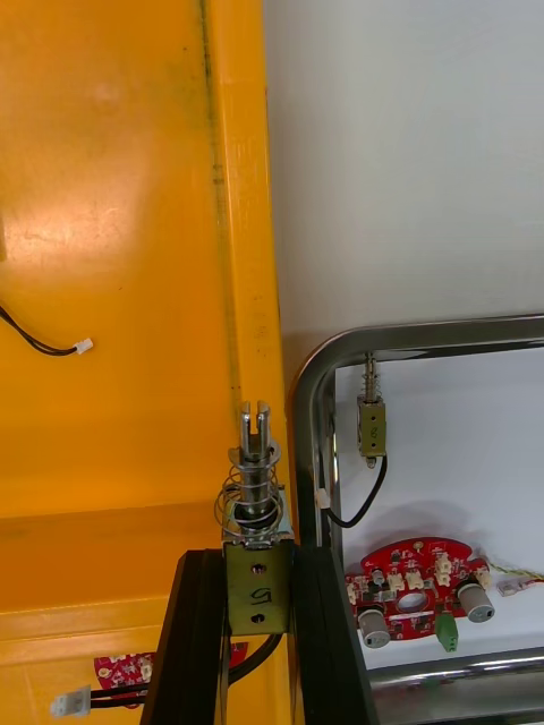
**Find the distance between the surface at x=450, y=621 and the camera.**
0.276 meters

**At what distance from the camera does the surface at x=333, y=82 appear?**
0.212 meters

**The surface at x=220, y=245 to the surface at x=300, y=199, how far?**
0.046 meters

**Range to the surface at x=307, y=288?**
0.233 meters

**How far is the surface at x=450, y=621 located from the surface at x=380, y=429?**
0.144 meters

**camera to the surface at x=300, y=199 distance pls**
0.223 meters

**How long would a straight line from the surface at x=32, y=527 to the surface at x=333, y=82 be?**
0.279 meters

